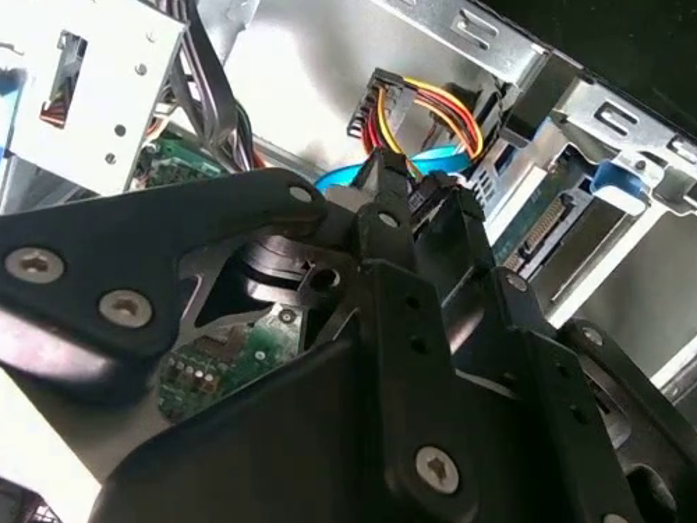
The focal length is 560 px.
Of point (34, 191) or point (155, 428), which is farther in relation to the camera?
point (34, 191)

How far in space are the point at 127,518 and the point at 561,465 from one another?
5.3 cm

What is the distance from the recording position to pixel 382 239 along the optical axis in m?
0.111

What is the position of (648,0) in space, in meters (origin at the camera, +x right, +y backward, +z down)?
(0.072, -0.124, -0.062)

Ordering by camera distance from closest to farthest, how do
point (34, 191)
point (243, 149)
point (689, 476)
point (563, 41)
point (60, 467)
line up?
point (60, 467), point (689, 476), point (563, 41), point (34, 191), point (243, 149)

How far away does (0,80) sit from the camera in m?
0.153

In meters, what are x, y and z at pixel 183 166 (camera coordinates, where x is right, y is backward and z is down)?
(-0.096, -0.327, -0.056)

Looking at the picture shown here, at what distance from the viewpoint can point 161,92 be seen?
159 millimetres

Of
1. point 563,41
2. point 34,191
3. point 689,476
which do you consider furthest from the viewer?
point 34,191

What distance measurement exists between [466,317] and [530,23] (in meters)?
0.073

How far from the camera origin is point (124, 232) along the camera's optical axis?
0.268 feet

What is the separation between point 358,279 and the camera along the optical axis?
0.098 m

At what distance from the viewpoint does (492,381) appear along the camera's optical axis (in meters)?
0.101

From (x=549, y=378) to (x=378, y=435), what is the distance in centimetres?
3.6

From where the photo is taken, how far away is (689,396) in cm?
19.0

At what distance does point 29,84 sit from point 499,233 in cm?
15.2

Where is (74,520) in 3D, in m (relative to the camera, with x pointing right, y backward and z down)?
(-0.031, -0.065, 0.029)

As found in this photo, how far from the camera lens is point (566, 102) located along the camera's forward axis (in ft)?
0.472

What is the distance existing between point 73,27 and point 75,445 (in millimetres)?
126

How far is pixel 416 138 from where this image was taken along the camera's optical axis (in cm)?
30.4

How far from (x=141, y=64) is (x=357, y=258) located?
92mm

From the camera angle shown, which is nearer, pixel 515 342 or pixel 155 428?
pixel 155 428

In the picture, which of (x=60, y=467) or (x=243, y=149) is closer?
(x=60, y=467)
